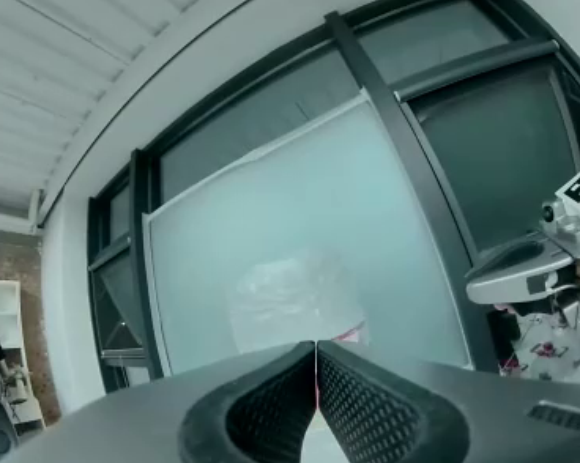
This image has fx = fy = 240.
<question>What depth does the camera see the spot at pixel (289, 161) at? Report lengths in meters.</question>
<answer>It's roughly 1.121 meters from the lens.</answer>
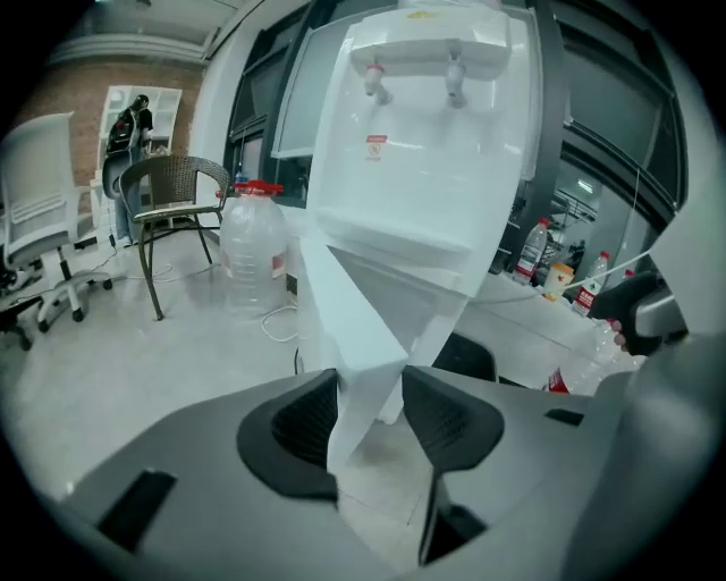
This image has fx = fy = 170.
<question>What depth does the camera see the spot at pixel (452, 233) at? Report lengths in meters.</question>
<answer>It's roughly 0.202 meters from the lens.</answer>
